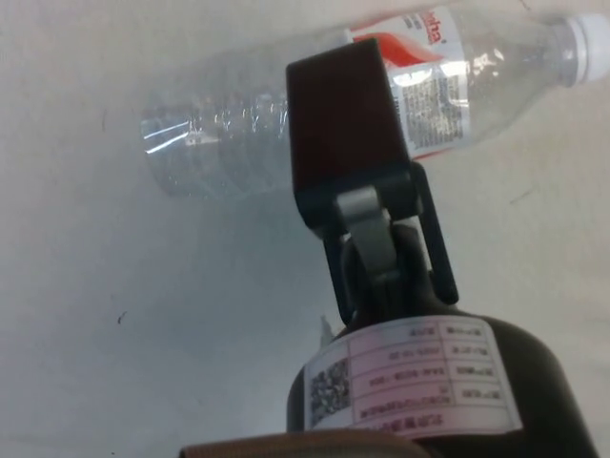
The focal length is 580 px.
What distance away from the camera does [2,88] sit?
1.015ft

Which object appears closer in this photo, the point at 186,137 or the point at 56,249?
the point at 186,137

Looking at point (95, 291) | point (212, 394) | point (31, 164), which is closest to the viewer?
point (31, 164)

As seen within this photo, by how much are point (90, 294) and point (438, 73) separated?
0.29 meters

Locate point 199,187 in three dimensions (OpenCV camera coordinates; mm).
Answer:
(-53, -26, 285)

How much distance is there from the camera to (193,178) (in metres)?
0.28

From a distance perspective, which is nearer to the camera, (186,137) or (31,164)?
(186,137)

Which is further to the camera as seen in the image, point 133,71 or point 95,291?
point 95,291

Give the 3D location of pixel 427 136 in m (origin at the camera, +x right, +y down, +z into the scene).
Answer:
(0.056, -0.048, 0.271)

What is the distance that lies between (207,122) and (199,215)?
4.62 inches

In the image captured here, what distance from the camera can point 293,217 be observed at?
0.38 metres

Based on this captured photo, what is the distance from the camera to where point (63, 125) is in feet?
1.07

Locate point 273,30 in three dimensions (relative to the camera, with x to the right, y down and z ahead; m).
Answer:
(-0.017, -0.106, 0.296)

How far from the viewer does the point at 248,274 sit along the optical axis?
0.42 meters

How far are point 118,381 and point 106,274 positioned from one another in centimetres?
13.0

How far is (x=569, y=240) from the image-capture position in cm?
40.9

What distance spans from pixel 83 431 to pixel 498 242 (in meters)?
0.41

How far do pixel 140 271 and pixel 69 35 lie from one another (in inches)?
6.67

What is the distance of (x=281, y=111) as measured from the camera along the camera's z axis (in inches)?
10.45

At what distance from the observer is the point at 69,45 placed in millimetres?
296

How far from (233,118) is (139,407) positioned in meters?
0.35

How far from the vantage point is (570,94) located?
33.1 centimetres

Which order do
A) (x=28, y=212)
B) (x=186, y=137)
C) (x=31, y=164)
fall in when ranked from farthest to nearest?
(x=28, y=212) → (x=31, y=164) → (x=186, y=137)
